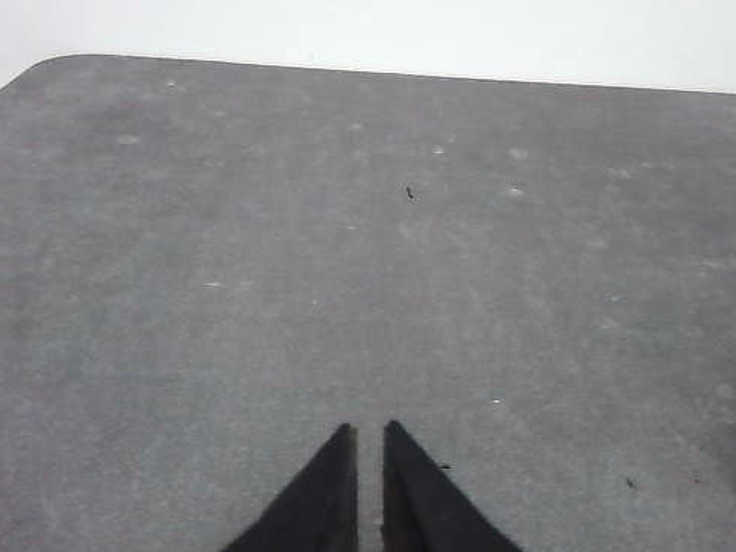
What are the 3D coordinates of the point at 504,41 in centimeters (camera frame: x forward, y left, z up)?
(70.9, -14.0, 24.1)

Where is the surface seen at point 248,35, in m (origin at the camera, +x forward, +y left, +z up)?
(0.699, 0.121, 0.243)

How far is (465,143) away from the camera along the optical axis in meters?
0.574

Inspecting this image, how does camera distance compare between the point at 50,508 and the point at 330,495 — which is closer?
the point at 330,495

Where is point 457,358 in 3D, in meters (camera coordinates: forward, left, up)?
(0.334, -0.043, -0.040)

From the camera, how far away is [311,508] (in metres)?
0.091

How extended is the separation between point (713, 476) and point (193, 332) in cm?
24.0

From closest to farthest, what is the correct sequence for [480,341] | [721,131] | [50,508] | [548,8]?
[50,508] → [480,341] → [721,131] → [548,8]

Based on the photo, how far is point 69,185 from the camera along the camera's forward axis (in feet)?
1.527

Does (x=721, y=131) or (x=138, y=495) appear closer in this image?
(x=138, y=495)

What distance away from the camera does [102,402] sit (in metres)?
0.295

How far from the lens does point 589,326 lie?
1.190 ft

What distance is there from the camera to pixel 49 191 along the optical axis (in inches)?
17.93

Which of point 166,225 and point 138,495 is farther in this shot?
point 166,225

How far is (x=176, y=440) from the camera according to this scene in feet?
0.919

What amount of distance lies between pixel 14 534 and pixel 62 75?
52.8cm

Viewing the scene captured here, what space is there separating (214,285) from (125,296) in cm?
4.6

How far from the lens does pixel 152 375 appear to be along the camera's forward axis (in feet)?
1.024

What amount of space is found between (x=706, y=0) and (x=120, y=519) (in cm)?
71.1

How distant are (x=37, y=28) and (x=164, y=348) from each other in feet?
1.665

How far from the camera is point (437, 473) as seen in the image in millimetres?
102

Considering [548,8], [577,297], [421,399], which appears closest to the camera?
[421,399]

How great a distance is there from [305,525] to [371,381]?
23.0cm
